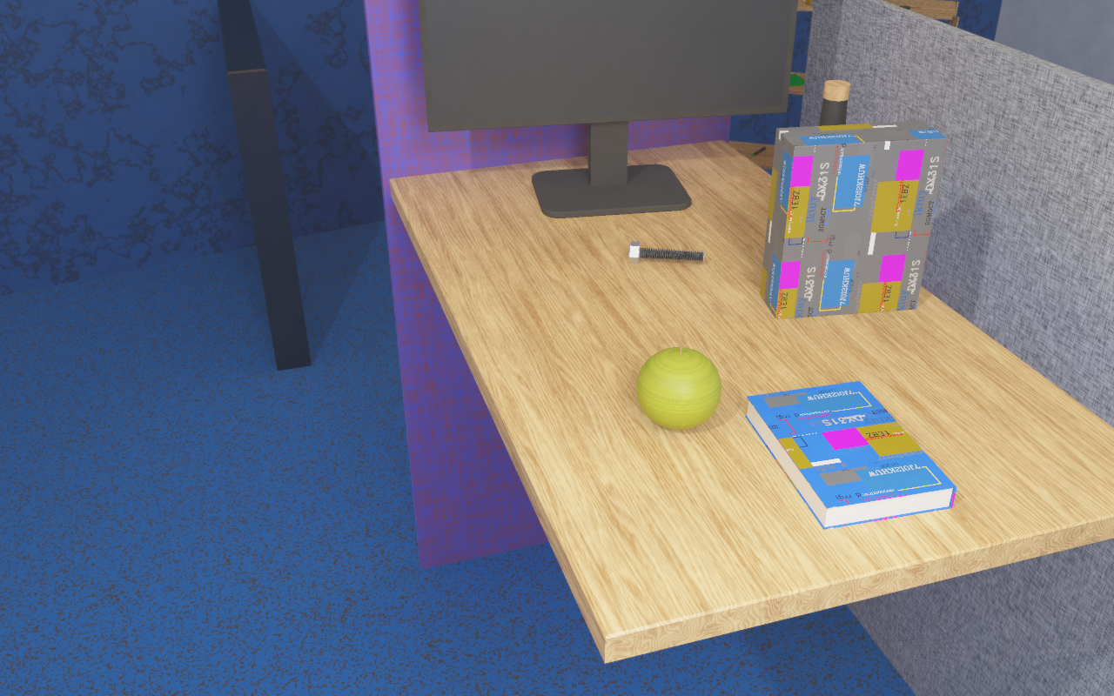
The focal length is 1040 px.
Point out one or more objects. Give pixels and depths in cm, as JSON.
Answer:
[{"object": "box", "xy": [849, 217], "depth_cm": 116.5}, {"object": "monitor", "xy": [603, 80], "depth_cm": 147.2}]

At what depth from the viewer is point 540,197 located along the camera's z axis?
152.4 cm

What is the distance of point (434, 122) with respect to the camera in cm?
146.8

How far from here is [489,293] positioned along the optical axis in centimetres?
128.4

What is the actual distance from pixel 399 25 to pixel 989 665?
1.279m

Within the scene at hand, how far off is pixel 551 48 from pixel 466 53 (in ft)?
0.383

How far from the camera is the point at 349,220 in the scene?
135.64 inches

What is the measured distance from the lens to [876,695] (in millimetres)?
1750

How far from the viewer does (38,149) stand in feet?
9.573

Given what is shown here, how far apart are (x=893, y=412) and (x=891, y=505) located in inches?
6.70

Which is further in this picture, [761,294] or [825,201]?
[761,294]

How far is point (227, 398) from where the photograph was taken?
256.2cm

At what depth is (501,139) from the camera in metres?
1.648

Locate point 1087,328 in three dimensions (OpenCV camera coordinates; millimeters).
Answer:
(635, -23, 1247)

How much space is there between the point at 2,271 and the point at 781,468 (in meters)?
2.759

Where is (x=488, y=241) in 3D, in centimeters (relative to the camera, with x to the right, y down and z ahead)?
(-9.3, -14.5, 141.8)

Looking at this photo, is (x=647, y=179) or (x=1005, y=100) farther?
(x=647, y=179)

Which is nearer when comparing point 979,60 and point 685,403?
point 685,403
